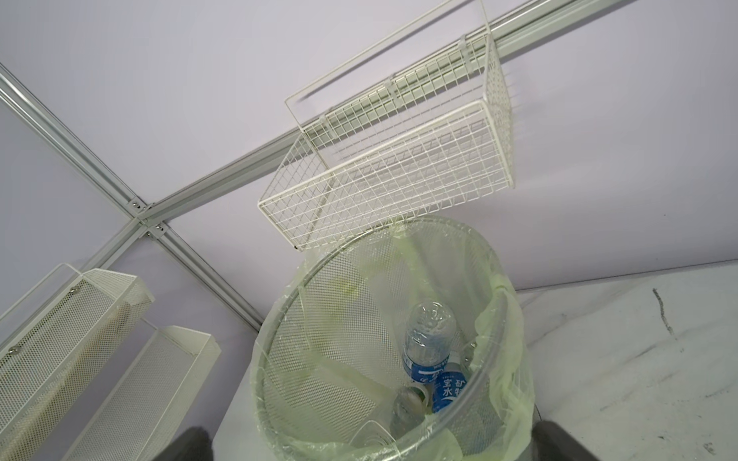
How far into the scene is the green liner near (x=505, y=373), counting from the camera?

0.24 m.

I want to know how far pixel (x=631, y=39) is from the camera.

0.35 m.

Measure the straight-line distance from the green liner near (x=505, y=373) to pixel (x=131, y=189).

0.79 m.

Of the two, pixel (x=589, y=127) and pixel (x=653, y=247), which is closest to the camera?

Pixel (x=589, y=127).

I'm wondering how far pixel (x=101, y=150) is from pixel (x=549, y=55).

0.77 m.

